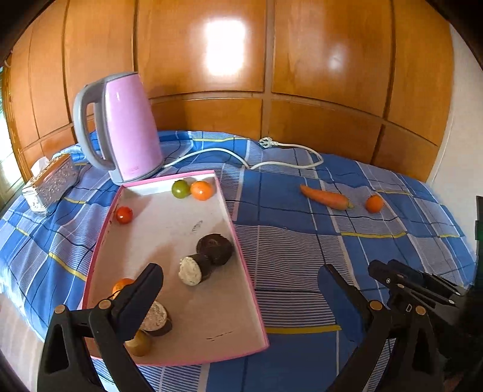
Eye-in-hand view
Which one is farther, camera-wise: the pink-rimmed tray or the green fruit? the green fruit
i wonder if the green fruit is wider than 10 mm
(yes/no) yes
